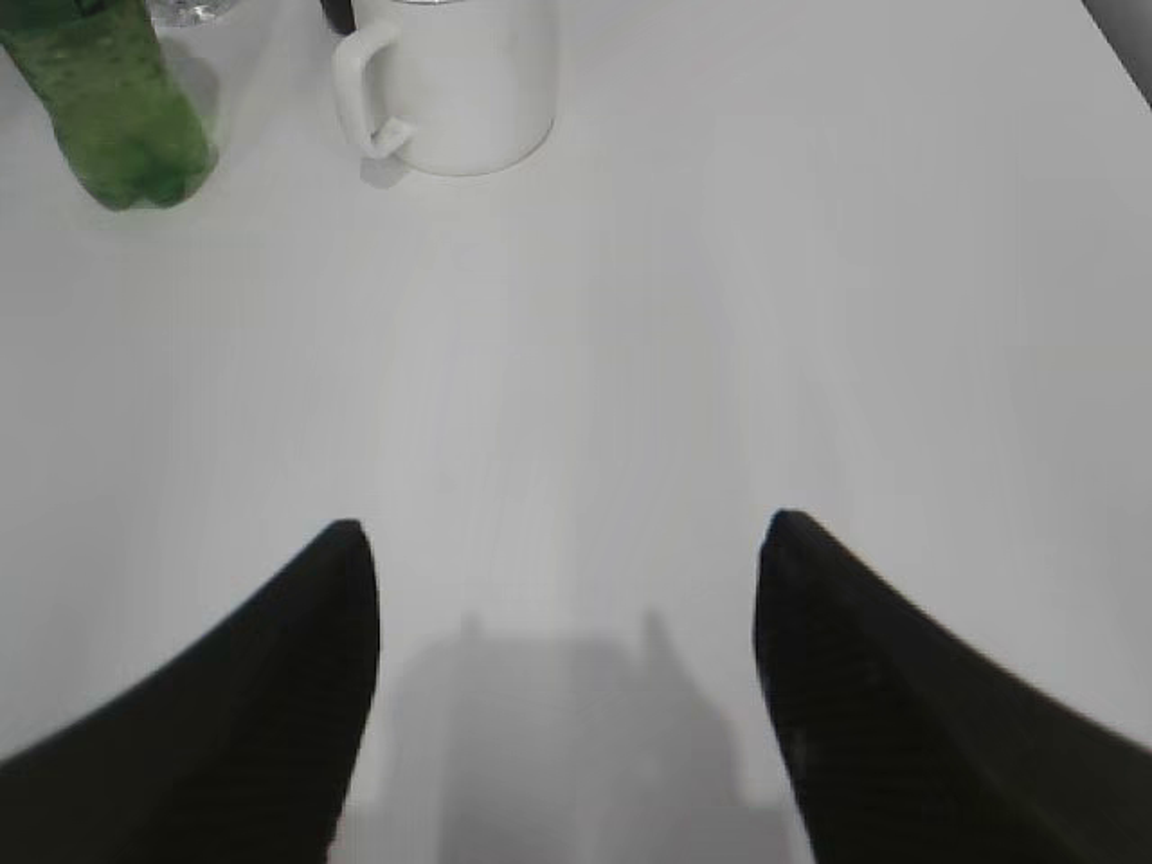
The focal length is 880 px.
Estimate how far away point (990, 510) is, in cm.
29.3
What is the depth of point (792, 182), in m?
0.386
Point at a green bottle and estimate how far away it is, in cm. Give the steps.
Pixel: (130, 134)
Edges: (53, 118), (165, 65)
Apparent size = √((165 - 53)² + (118 - 65)²) = 124 px
Real size ≈ 5.1 cm
Depth = focal length · real size / apparent size = 880 · 5.1 / 124 = 36.2 cm
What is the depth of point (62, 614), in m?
0.280
